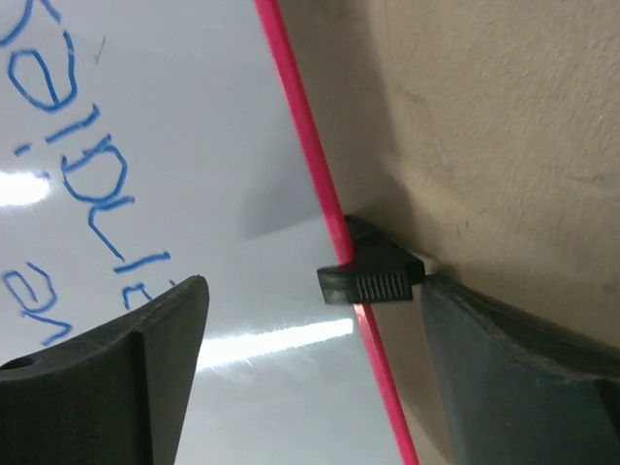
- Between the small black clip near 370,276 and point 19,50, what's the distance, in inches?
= 6.1
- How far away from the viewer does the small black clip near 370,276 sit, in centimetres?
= 13.4
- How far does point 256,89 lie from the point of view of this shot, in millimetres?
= 136
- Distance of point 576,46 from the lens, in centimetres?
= 6.7
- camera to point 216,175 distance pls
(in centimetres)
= 15.3
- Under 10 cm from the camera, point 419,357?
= no
